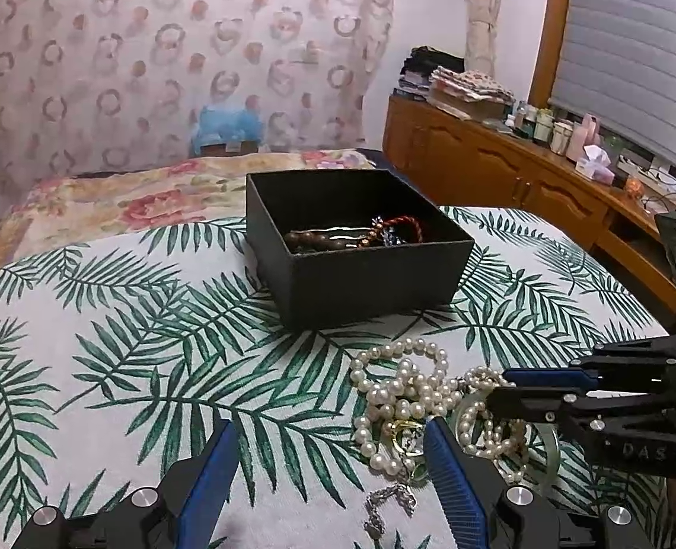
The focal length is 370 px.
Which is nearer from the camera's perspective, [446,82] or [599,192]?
[599,192]

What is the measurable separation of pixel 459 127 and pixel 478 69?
0.538 meters

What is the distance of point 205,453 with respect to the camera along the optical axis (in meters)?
0.088

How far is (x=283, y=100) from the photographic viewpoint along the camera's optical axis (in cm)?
191.3

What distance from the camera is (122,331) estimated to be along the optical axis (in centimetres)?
20.2

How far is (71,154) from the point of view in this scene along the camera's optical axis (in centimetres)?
154.1

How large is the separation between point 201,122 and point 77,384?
6.484 feet

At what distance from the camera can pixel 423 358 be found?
0.219 metres

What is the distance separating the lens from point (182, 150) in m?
1.843

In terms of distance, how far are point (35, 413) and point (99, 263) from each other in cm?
14.9

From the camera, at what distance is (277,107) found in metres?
1.925

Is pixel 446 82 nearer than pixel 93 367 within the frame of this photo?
No

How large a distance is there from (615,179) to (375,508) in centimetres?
164.8

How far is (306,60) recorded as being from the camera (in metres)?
1.819

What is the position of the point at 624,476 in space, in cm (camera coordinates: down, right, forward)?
(11.9, 18.7, 15.2)

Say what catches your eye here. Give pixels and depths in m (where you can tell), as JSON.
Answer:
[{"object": "floral bed", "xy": [132, 197], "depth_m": 1.043}, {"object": "black box", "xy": [357, 244]}, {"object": "wooden sideboard", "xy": [512, 167], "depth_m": 1.402}, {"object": "pale green jade bangle", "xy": [550, 458]}, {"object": "silver chain", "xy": [375, 511]}, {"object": "leaf-print cloth", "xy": [96, 357], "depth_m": 0.183}]

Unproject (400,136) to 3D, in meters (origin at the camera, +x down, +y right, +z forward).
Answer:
(-0.862, 0.380, 2.123)

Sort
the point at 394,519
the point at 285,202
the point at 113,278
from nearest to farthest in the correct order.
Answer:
the point at 394,519
the point at 113,278
the point at 285,202
